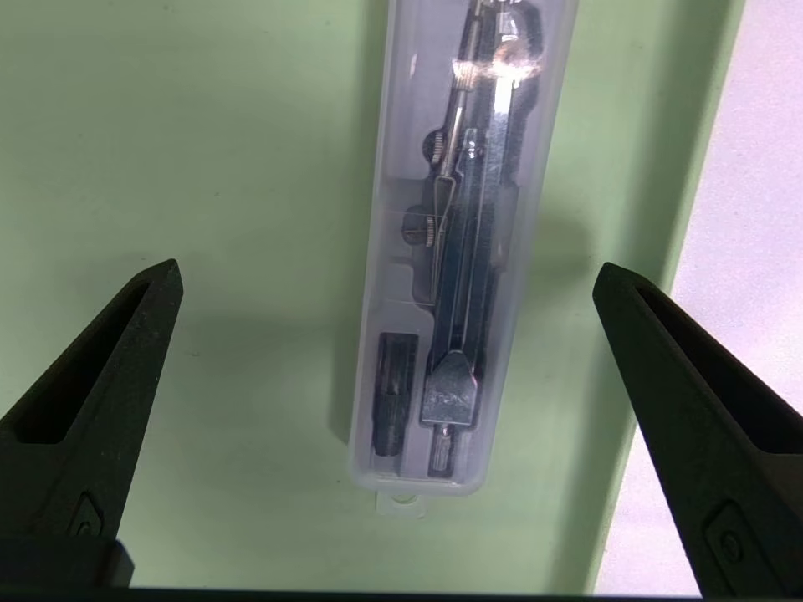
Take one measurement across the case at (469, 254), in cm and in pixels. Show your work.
Real span ≈ 3.8 cm
Edges: (369, 245), (526, 260)
Span in pixels = √((526 - 369)² + (260 - 245)²) = 158 px
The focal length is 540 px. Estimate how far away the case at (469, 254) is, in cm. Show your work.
Distance = focal length · real span / span in pixels = 540 · 3.8 / 158 = 13.0 cm
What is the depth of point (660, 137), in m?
0.122
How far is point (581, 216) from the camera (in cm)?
13.0
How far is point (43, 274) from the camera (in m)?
0.138
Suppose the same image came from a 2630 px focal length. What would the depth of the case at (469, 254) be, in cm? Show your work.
Distance = focal length · real span / span in pixels = 2630 · 3.8 / 158 = 63.3 cm
